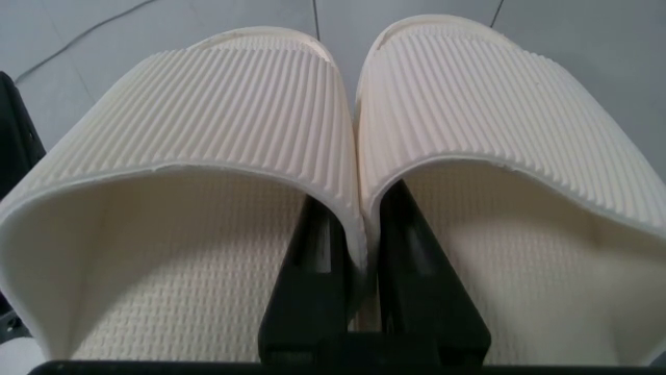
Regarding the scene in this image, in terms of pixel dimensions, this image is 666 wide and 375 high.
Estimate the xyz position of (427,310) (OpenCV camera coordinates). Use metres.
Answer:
(0.019, 0.025, 0.068)

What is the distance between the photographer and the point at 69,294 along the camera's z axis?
0.110m

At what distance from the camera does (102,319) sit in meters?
0.113

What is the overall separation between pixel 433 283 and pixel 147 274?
100 millimetres

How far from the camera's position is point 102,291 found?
117mm

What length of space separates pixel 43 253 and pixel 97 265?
0.020 meters

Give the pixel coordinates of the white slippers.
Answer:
(239, 115)

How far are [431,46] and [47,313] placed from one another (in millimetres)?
166

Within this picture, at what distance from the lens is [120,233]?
0.405 feet

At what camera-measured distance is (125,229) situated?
0.124m

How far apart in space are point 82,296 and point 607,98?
17.99 inches

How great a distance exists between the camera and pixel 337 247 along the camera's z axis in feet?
0.274

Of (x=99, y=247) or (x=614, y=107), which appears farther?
(x=614, y=107)

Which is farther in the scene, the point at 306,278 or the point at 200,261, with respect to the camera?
the point at 200,261

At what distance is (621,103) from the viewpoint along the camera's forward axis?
343 millimetres

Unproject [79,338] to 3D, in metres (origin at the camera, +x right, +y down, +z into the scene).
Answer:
(-0.082, 0.050, 0.109)

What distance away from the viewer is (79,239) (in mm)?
113
